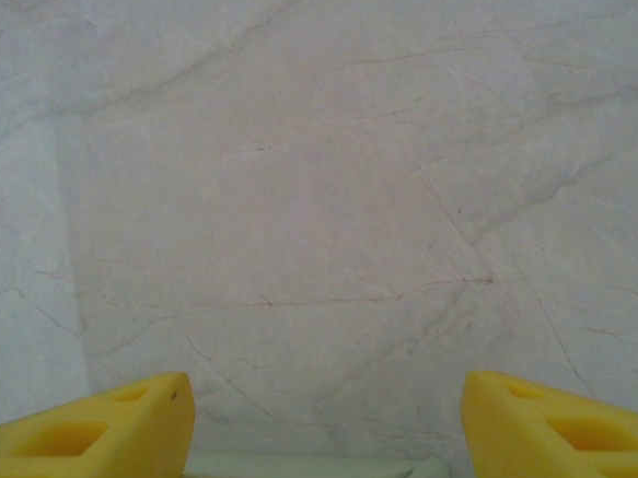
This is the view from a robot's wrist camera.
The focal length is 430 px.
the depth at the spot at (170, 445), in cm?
Somewhere near 8.4 cm.
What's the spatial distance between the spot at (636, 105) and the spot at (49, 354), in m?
Roughly 0.305 m in a straight line.
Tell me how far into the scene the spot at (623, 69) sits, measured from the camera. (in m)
Approximately 0.175 m.
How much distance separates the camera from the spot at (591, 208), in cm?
About 16.6 cm.
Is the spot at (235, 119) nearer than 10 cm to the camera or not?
No
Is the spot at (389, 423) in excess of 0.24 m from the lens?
No
